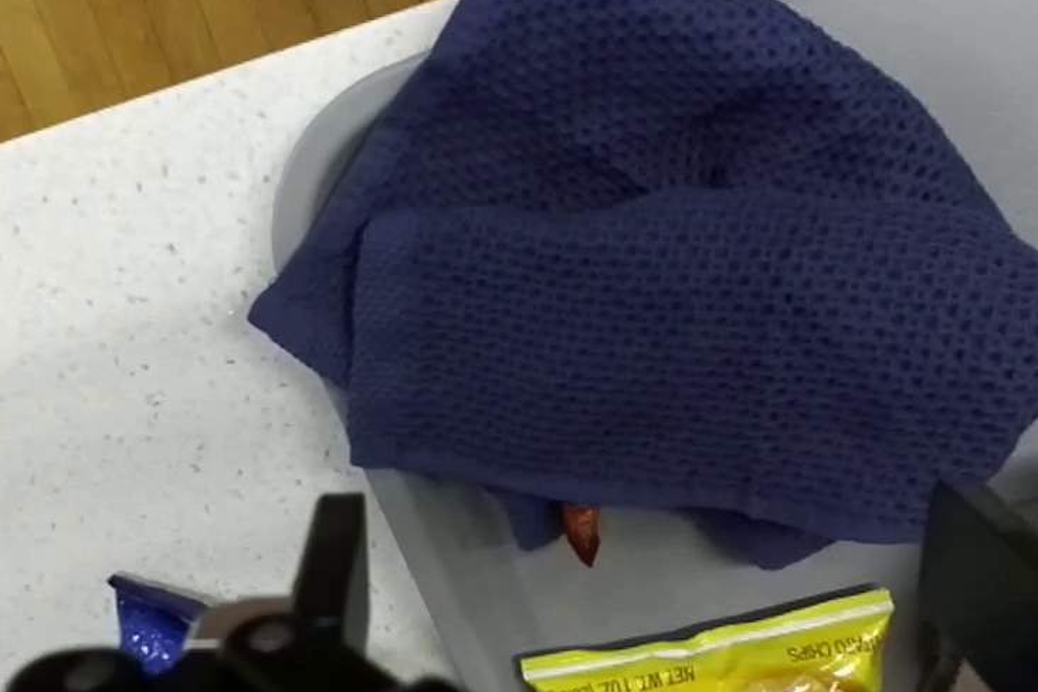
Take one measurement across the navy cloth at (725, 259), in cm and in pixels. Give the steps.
Actual span ≈ 17.6 cm
Opposite edges: (533, 545), (861, 58)
Span in the image = √((861 - 533)² + (545 - 58)²) = 587 px
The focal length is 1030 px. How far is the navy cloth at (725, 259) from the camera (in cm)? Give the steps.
Distance = focal length · actual span / span in the image = 1030 · 17.6 / 587 = 30.9 cm
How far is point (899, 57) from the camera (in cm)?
31.0
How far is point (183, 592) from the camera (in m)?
0.39
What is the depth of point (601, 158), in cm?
30.9
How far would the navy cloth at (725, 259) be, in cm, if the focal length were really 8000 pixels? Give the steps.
Distance = focal length · actual span / span in the image = 8000 · 17.6 / 587 = 239.9 cm
